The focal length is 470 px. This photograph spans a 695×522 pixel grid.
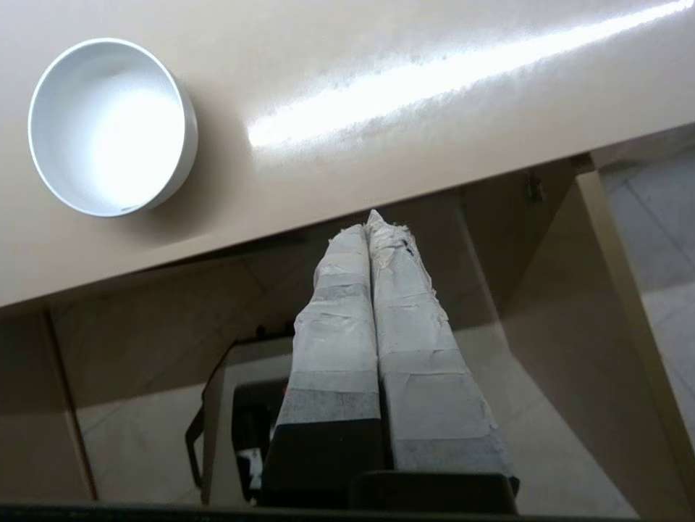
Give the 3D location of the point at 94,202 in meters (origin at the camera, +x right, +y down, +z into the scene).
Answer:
(-0.173, -0.040, 0.310)

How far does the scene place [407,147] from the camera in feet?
1.059

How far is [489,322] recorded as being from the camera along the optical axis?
3.996ft

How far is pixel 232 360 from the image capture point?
1039 mm

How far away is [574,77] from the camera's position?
307 millimetres

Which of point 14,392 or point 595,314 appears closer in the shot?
point 595,314

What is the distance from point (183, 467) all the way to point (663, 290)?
55.38 inches

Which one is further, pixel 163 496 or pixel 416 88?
pixel 163 496

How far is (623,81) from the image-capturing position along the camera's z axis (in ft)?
0.997

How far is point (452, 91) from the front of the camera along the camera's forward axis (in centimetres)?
31.6

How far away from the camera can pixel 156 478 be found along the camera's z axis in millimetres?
1377

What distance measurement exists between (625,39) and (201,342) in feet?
4.060

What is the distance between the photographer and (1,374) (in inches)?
46.34

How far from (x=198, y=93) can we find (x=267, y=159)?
7.1cm

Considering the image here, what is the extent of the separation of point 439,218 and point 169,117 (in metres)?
0.945

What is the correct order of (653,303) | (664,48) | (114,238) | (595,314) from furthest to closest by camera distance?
1. (653,303)
2. (595,314)
3. (114,238)
4. (664,48)

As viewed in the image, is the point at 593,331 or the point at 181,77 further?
the point at 593,331

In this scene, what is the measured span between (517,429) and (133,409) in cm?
109.9

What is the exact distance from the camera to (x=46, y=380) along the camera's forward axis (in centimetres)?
130.5

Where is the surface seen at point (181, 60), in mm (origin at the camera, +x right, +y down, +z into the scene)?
(-122, -146, 334)

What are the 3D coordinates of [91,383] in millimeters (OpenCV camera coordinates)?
(-779, 371, 1373)

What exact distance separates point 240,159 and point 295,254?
2.999 ft

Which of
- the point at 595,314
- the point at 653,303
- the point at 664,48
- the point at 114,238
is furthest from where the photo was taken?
the point at 653,303
